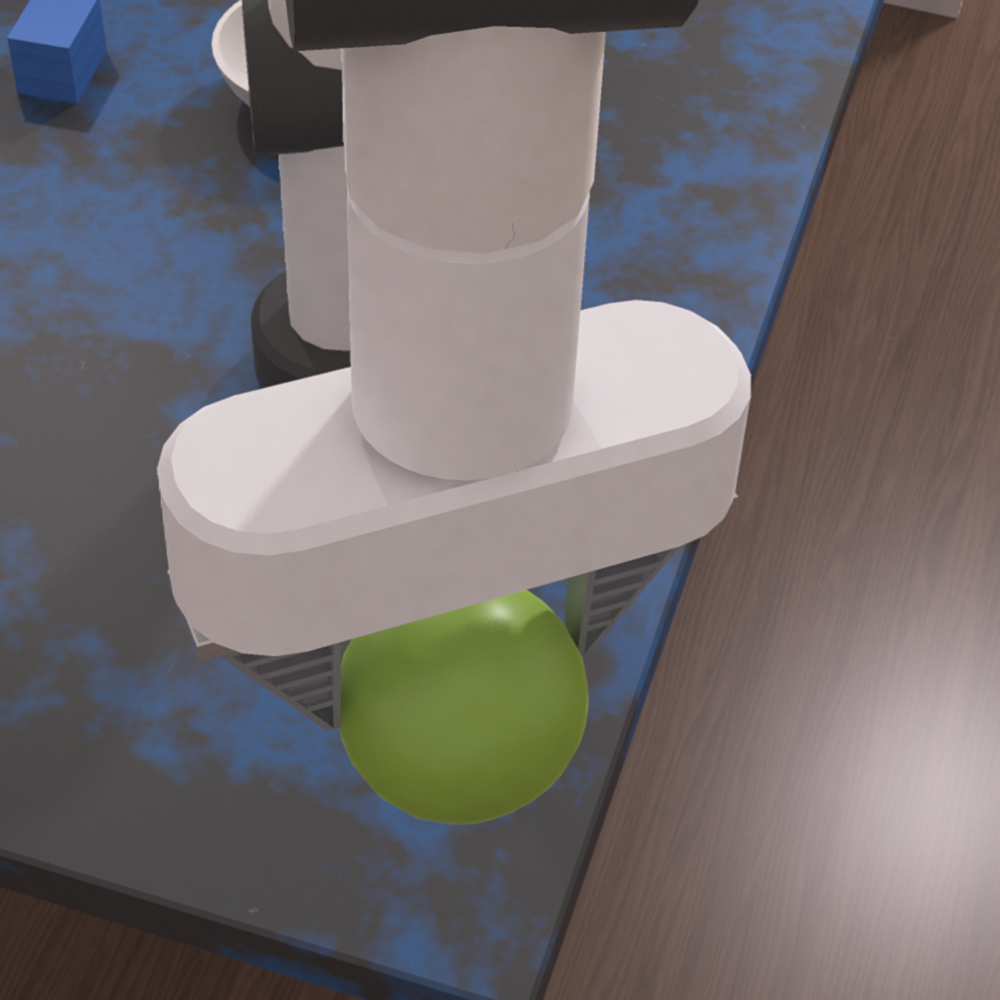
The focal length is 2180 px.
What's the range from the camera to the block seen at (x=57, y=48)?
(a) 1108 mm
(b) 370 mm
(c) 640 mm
a

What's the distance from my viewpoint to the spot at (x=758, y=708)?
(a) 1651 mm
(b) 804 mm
a

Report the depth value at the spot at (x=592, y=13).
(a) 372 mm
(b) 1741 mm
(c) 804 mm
a

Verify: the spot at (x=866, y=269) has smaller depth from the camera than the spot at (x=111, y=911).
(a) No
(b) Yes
a

